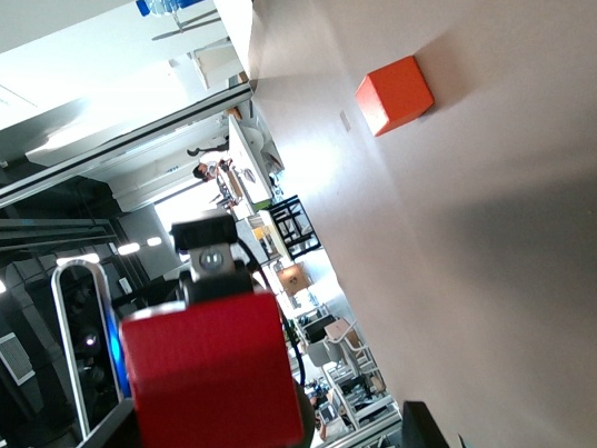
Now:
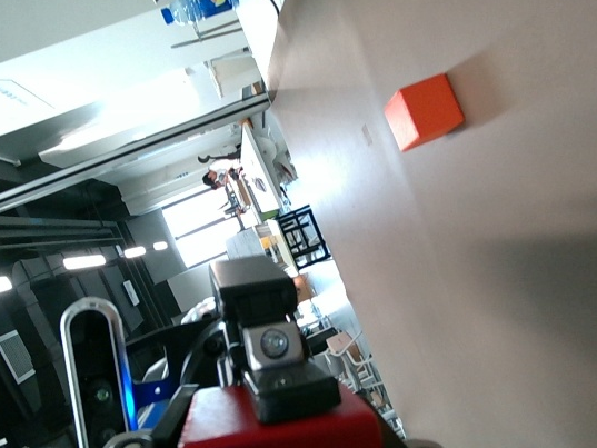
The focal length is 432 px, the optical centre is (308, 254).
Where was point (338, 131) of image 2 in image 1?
[318, 118]
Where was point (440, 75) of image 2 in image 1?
[408, 57]
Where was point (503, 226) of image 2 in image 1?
[477, 206]
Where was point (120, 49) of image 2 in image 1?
[100, 43]
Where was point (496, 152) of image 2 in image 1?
[466, 133]
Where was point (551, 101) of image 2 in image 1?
[513, 80]
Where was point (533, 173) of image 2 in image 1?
[501, 153]
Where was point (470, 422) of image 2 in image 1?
[460, 401]
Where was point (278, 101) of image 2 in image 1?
[259, 90]
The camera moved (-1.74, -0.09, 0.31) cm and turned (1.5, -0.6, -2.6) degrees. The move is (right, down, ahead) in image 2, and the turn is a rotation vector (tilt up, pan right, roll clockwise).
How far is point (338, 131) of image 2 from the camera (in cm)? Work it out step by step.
Same point in image 1: (318, 118)
Lens distortion: small
With the camera's turn undone = (318, 118) rotated by (-1.5, 0.6, 2.6) degrees = (328, 131)
Disparity in x = 328 - 338 = -10 px
Pixels from centre = 328 - 308 = 20 px
Depth = (focal length * move right - pixels from centre * move ahead) / disparity = (432 * (-1.74) - 20 * 0.31) / (-10) = (-751.68 - 6.2) / (-10) = -757.88 / (-10) = 75.8 cm
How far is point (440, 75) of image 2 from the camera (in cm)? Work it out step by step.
Same point in image 1: (408, 57)
Lens distortion: small
With the camera's turn undone = (408, 57) rotated by (-1.5, 0.6, 2.6) degrees = (420, 75)
Disparity in x = 420 - 440 = -20 px
Pixels from centre = 420 - 308 = 112 px
Depth = (focal length * move right - pixels from centre * move ahead) / disparity = (432 * (-1.74) - 112 * 0.31) / (-20) = (-751.68 - 34.72) / (-20) = -786.4 / (-20) = 39.3 cm
